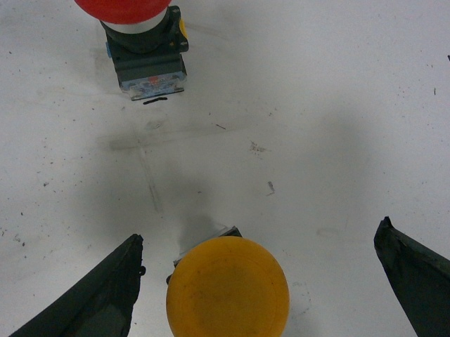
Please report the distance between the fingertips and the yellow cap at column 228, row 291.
I estimate 22 millimeters.
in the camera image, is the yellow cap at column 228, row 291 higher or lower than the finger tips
The yellow cap at column 228, row 291 is lower in the camera image.
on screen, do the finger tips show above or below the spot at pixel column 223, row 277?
In the 2D image, the finger tips are above the spot at pixel column 223, row 277.
